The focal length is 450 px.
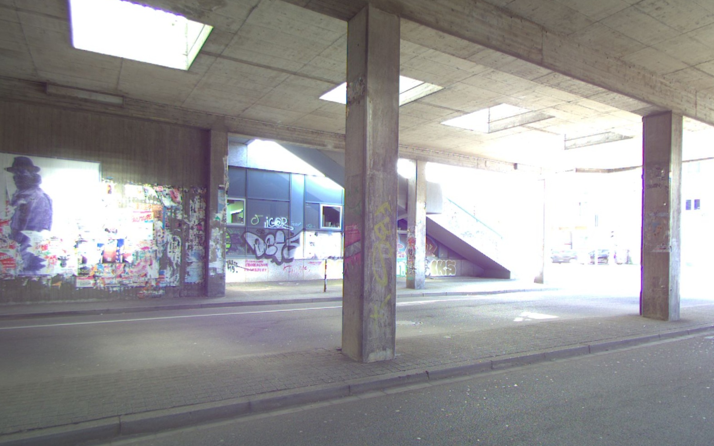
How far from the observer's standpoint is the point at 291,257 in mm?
17435

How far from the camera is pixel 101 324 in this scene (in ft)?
26.0

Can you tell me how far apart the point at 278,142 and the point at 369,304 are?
11432 mm

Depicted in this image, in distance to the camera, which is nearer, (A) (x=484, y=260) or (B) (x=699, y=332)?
(B) (x=699, y=332)

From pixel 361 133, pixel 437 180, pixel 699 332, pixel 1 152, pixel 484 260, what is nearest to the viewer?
pixel 361 133

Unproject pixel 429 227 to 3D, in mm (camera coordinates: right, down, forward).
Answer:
(3246, 207, 19947)

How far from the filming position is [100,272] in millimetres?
11115

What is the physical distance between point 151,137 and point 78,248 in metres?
3.20

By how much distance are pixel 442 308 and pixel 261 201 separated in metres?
8.92

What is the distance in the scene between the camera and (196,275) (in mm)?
12261

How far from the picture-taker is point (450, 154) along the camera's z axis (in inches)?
664

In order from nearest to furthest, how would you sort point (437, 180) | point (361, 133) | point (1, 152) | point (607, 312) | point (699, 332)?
point (361, 133) → point (699, 332) → point (607, 312) → point (1, 152) → point (437, 180)

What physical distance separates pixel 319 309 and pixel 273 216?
7574 mm

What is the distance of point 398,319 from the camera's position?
868cm

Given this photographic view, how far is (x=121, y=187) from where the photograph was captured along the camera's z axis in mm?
11442

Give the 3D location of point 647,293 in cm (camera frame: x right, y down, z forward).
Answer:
(594, 139, 901)

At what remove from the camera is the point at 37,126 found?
10589 mm

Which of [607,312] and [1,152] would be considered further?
[1,152]

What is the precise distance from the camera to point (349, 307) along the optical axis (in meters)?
5.33

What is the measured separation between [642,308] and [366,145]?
7378 mm

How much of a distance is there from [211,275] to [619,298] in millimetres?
11573

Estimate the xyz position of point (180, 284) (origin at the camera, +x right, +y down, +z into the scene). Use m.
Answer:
(-4.75, 1.60, 12.00)

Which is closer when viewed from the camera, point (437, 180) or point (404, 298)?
point (404, 298)
